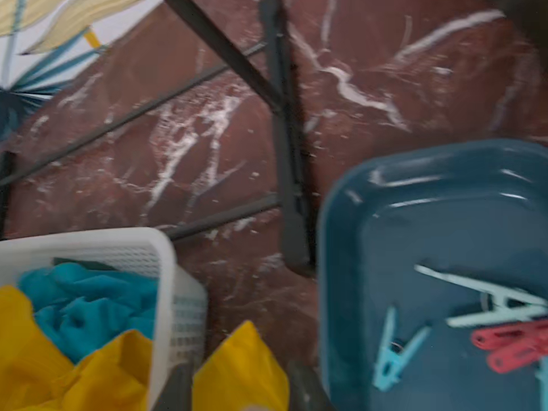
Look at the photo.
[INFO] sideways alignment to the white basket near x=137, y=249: Left by 9.8 cm.
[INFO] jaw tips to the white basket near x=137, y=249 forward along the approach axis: 22.5 cm.
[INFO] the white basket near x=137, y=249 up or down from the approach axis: Down.
